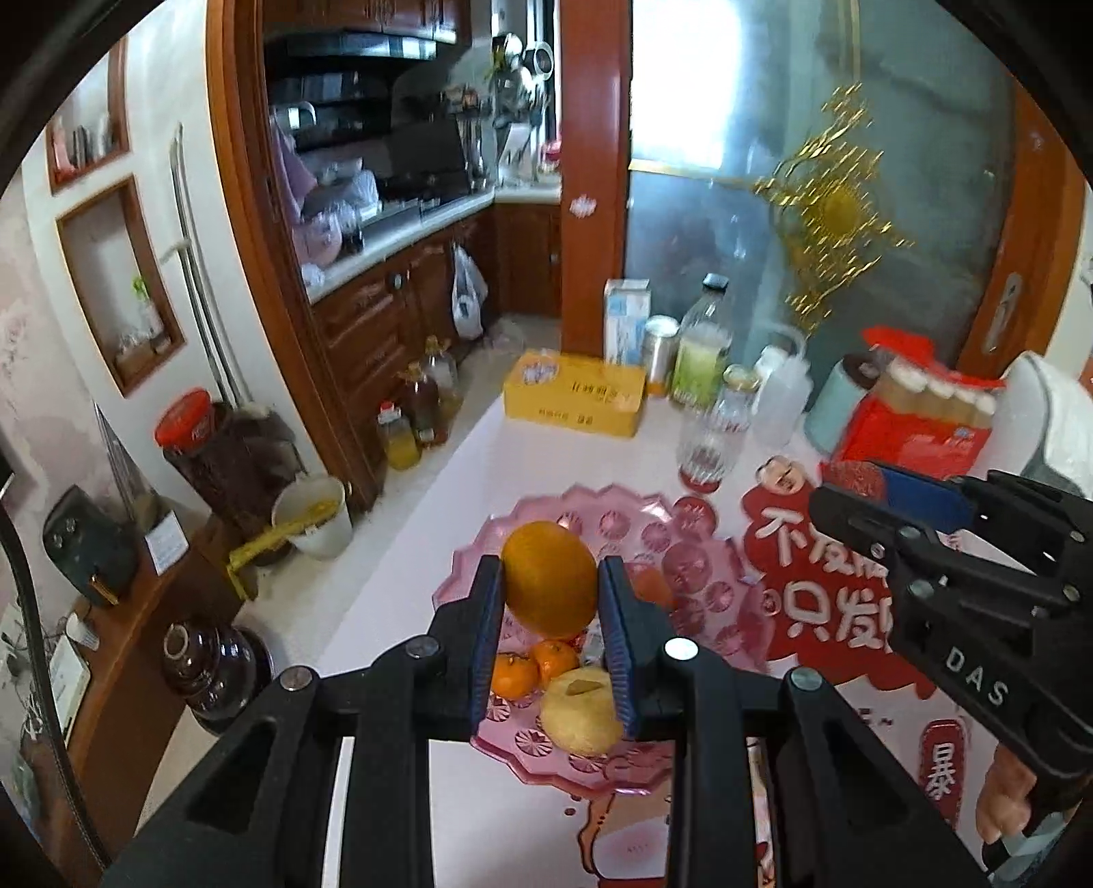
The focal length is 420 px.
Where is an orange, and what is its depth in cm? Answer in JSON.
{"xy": [552, 587], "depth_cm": 11.3}
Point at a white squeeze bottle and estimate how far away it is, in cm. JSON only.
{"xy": [783, 396], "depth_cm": 48.3}
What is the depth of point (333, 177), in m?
1.138
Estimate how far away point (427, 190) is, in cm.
150.3
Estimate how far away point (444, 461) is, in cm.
154.2
